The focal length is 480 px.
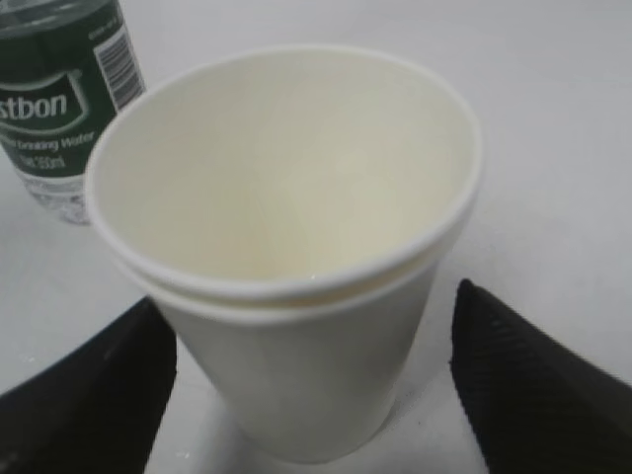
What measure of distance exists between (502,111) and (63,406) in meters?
0.24

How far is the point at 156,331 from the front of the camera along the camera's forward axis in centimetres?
10.6

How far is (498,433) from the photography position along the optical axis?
0.320 ft

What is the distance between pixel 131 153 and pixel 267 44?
25.0cm

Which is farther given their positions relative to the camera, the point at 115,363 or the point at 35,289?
the point at 35,289

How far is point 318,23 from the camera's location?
0.35 m

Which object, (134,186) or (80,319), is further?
(80,319)

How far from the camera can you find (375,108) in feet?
0.37

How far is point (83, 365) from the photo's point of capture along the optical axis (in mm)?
84

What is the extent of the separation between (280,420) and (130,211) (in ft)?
0.18

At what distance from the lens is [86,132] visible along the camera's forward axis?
0.574ft

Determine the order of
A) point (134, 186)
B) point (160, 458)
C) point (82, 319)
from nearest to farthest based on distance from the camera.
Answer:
point (134, 186) < point (160, 458) < point (82, 319)

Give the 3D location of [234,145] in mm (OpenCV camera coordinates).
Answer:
(-21, -18, 120)

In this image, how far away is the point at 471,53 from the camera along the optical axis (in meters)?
0.30

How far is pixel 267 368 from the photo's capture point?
8.4 centimetres

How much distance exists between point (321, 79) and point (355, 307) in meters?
0.06

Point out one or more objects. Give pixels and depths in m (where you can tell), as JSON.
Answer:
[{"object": "cup", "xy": [287, 248]}, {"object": "bottle", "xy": [64, 99], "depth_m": 0.166}]

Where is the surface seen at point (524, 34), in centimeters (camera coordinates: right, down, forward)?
(13.2, -11.9, 31.3)
